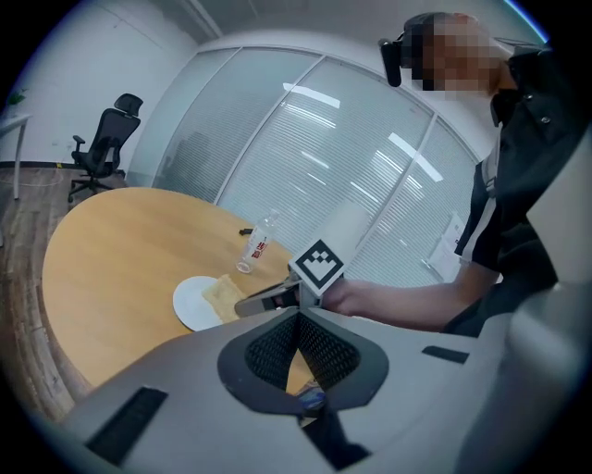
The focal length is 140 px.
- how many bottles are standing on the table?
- There is one bottle on the table.
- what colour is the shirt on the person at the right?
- mostly black
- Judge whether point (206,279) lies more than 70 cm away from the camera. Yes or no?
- No
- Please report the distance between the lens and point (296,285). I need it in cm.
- That's 19.1 cm.
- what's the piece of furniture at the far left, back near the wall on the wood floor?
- It's a black office chair on casters.
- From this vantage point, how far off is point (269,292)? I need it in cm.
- Somewhere near 21.5 cm.
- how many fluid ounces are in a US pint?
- There are 16 US fluid ounces in a US pint.
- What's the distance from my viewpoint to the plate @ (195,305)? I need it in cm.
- It's roughly 23.4 cm from the lens.
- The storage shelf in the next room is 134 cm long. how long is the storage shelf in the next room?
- 134 cm
